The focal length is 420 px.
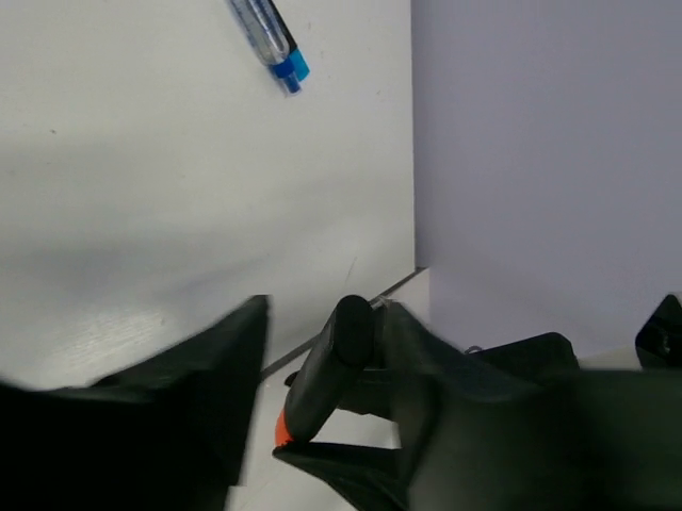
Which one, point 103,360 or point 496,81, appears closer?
point 103,360

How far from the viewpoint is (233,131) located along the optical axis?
0.428m

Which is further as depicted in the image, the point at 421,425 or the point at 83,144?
the point at 83,144

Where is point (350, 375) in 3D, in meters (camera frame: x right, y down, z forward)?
(0.003, 0.034, 0.123)

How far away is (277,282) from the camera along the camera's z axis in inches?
20.01

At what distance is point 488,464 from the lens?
0.175 feet

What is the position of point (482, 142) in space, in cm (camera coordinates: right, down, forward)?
(25.2, -21.0, 74.6)

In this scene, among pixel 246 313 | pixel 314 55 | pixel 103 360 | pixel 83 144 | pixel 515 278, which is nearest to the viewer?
pixel 246 313

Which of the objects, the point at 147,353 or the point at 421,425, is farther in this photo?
the point at 147,353

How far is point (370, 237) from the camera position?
26.83 inches

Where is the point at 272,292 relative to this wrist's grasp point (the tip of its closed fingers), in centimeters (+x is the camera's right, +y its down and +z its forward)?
(-7.6, 2.3, 35.3)

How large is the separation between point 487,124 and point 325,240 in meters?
0.382

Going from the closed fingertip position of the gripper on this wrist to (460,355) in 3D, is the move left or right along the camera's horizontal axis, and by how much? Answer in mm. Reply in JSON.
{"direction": "right", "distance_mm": 33}

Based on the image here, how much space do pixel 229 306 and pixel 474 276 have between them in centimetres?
53.8

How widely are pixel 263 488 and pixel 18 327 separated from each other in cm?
36.0

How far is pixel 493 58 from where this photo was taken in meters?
0.698

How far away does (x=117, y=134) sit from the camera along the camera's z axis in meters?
0.332

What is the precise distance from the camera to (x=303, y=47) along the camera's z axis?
0.499 meters

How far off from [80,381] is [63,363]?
0.022 meters

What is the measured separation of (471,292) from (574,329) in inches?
7.60

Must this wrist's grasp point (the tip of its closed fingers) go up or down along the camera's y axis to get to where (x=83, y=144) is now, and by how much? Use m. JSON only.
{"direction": "up", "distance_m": 0.103}

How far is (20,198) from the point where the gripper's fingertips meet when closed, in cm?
25.8

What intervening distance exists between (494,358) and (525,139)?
2.059ft

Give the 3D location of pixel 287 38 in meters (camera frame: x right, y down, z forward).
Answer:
(-0.058, -0.237, 0.446)

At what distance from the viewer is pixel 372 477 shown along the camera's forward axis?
0.170m

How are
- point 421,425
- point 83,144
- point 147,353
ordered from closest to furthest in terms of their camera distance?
1. point 421,425
2. point 83,144
3. point 147,353

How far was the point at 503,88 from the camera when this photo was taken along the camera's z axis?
702mm
